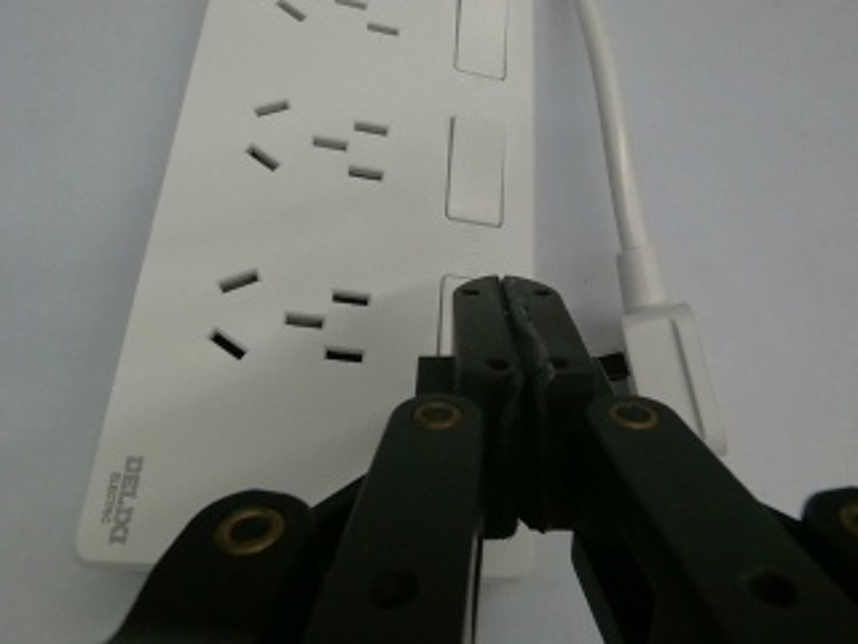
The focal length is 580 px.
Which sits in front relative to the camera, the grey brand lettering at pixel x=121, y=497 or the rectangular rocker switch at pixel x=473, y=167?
grey brand lettering
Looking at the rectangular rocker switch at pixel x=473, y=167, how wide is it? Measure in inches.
0.5
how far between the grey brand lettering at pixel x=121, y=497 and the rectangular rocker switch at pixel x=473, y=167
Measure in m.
0.103
